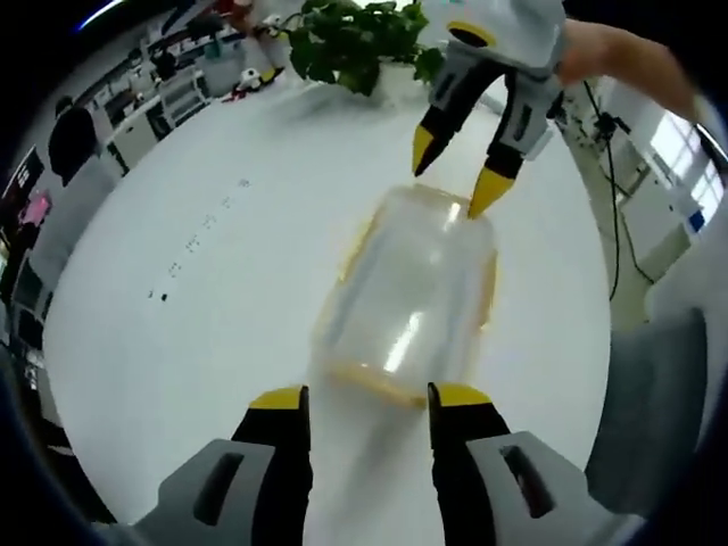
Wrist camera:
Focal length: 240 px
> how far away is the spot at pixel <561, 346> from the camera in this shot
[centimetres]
21.1
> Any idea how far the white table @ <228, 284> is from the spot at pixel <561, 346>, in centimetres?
39.8
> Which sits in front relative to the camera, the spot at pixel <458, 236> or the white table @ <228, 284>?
white table @ <228, 284>
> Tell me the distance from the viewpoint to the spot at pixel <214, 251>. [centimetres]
26.3
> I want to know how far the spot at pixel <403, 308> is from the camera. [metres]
0.235
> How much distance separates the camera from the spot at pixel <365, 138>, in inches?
14.9
